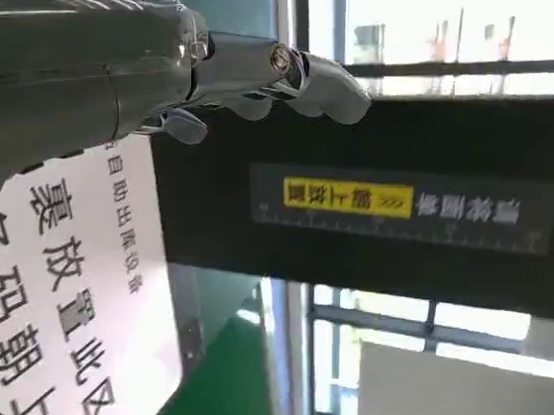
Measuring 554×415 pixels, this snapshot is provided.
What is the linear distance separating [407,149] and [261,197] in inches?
4.08

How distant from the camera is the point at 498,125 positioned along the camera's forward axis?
0.780ft

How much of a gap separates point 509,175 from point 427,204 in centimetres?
4.7

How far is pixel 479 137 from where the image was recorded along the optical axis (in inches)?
9.57

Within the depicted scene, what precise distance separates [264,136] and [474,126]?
0.128 metres

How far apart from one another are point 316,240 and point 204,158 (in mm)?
100

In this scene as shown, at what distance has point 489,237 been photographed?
258 millimetres

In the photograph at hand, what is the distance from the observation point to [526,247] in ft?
0.825

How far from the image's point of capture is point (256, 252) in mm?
318

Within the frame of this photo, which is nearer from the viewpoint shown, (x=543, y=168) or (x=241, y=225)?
(x=543, y=168)

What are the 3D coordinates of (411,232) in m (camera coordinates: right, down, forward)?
(0.086, 0.016, 0.274)

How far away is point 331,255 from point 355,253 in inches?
0.67

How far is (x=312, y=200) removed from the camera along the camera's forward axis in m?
0.290

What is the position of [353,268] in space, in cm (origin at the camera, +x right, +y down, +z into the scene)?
(5.3, 4.3, 29.7)

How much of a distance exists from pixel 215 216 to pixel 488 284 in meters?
0.191

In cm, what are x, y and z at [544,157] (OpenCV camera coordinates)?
(14.5, -2.7, 23.5)

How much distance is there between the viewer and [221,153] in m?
0.302

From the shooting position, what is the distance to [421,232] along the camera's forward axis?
272 millimetres

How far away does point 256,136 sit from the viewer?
0.949 feet
